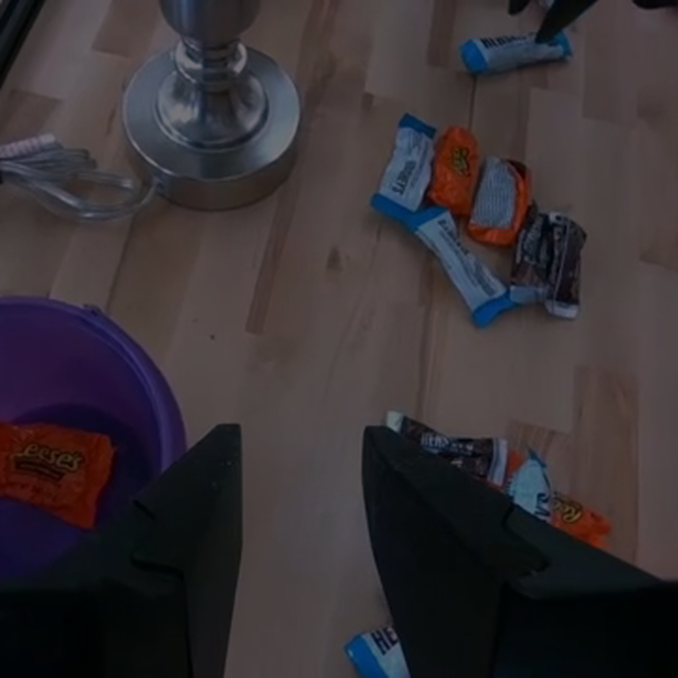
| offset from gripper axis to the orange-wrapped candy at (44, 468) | left 129 millimeters and down 129 millimeters |
